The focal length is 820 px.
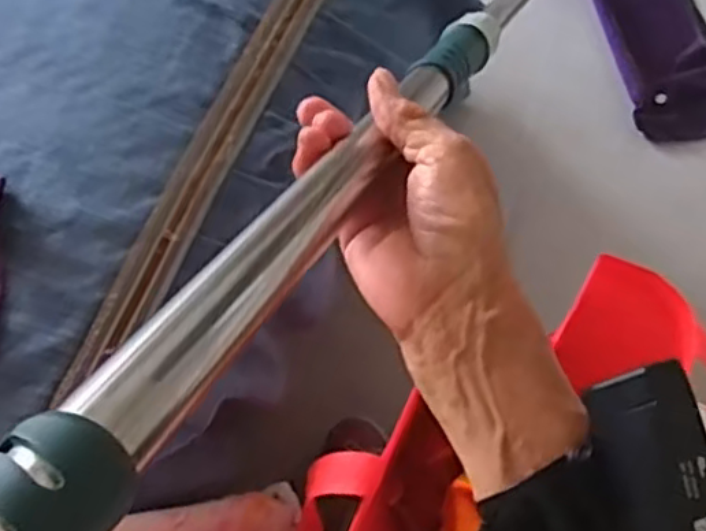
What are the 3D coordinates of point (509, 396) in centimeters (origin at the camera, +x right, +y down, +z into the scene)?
(6.0, 4.9, 30.3)

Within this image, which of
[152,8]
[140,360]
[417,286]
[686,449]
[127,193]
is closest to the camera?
[140,360]

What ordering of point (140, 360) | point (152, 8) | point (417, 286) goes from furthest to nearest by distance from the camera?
point (152, 8)
point (417, 286)
point (140, 360)

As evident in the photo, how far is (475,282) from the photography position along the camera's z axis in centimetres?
31.3

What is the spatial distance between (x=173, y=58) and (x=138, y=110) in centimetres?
4.3

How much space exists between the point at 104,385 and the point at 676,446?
173 mm

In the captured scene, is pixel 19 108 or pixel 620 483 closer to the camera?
pixel 620 483

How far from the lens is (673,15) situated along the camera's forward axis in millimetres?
998

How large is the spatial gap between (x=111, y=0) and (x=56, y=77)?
6.8 centimetres

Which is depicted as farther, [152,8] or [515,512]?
[152,8]

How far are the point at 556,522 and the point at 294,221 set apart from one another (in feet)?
0.457

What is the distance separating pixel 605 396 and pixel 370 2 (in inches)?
17.13

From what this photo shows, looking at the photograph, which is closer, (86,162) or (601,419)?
(601,419)

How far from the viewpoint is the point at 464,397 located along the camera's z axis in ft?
1.019

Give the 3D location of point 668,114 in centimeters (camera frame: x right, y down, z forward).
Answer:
(37.8, -18.1, 93.3)

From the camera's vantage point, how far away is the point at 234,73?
0.544 meters

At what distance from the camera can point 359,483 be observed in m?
0.471

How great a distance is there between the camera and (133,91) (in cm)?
53.8

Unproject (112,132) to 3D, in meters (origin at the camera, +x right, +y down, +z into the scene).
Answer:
(-0.145, -0.083, 0.528)

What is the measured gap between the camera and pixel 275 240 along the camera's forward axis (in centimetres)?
27.8

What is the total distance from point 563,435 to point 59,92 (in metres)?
0.399

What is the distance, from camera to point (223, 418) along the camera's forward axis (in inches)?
22.41

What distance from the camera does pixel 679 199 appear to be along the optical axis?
0.930 metres
